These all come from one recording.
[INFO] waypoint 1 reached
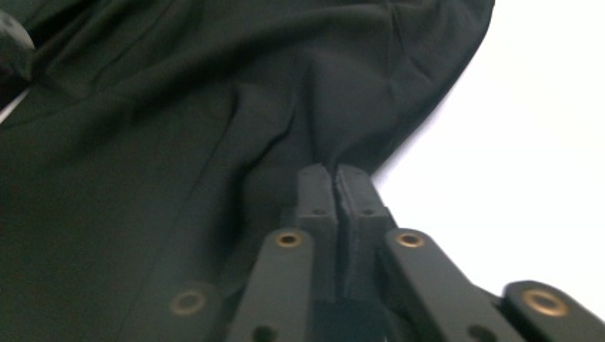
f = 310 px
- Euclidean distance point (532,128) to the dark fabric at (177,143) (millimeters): 163
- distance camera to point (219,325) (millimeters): 51
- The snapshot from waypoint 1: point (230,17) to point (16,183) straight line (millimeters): 131
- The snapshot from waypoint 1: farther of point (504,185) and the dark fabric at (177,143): dark fabric at (177,143)
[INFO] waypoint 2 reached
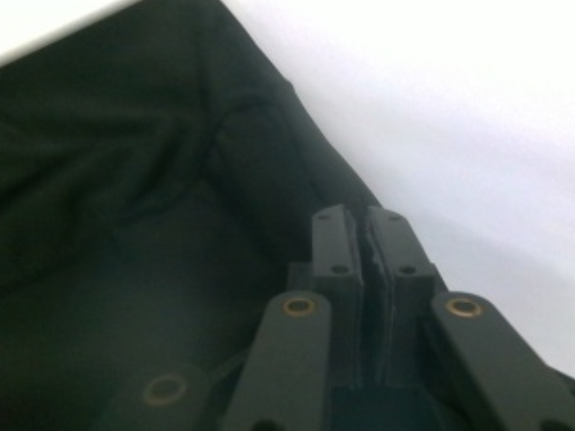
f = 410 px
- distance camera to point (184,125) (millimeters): 191
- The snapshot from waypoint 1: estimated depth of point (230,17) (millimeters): 178
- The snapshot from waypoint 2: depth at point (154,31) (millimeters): 222
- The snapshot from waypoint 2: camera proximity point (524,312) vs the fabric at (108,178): point (524,312)
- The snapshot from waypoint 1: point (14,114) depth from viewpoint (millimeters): 144
